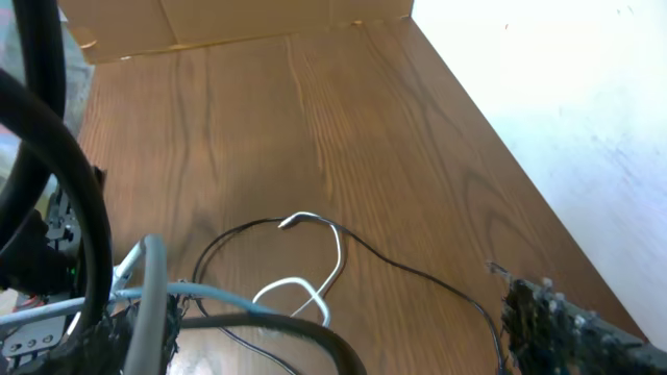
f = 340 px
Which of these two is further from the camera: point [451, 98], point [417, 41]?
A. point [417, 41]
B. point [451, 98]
A.
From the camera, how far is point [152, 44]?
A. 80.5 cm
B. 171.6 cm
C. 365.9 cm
A.
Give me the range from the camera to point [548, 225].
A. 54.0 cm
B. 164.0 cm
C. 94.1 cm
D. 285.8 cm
A.
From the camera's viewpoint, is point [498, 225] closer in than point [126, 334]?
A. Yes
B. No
B.
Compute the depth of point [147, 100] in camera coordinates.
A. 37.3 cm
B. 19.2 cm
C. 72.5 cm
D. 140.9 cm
C.
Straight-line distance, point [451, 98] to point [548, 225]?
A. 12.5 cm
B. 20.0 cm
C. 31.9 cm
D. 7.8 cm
C.
